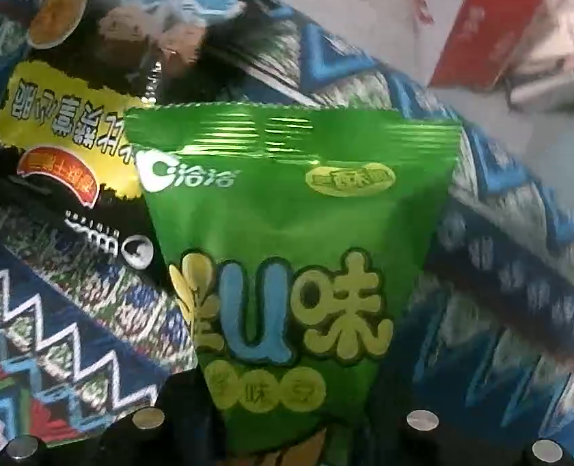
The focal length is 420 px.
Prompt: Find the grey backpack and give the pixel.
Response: This photo doesn't show any grey backpack.

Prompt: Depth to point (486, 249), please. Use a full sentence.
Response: The estimated depth of point (486, 249) from the camera is 13.0 cm.

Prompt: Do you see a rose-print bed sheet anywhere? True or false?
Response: false

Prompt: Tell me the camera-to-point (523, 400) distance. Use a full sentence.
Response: Point (523, 400) has a depth from the camera of 13.2 cm.

